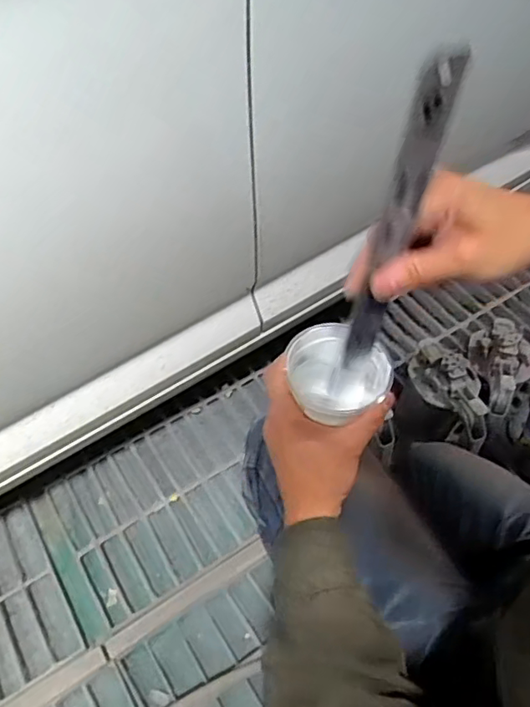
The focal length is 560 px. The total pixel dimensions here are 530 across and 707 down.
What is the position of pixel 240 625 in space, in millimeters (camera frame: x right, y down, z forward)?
(-38, 416, 862)

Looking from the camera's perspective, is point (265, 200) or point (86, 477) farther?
point (86, 477)

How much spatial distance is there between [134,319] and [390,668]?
659 mm

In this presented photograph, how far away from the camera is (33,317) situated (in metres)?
0.861

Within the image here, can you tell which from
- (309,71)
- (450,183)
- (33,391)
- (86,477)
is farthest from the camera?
(86,477)

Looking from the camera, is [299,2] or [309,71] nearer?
[299,2]

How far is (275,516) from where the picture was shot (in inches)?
22.08

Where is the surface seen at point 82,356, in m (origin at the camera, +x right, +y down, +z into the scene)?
(-0.298, 0.005, 0.920)

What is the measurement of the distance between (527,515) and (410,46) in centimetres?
53.9

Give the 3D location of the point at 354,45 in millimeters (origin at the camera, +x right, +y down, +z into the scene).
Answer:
(73, -252, 462)

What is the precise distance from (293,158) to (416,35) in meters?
0.208

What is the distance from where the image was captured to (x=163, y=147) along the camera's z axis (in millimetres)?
674

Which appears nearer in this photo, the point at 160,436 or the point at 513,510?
the point at 513,510

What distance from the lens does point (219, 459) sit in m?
1.019

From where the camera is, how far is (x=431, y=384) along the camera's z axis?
90.3cm

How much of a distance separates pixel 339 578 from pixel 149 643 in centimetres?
54.4

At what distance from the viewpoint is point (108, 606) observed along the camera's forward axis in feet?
2.852

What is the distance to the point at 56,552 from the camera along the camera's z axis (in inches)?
35.93

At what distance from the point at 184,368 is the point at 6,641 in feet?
1.663

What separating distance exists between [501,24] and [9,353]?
2.509ft

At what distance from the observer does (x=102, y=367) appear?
0.933 metres

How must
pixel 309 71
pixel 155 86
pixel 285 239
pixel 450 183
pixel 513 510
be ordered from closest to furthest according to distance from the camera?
pixel 450 183, pixel 309 71, pixel 155 86, pixel 513 510, pixel 285 239

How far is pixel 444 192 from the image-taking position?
1.095ft
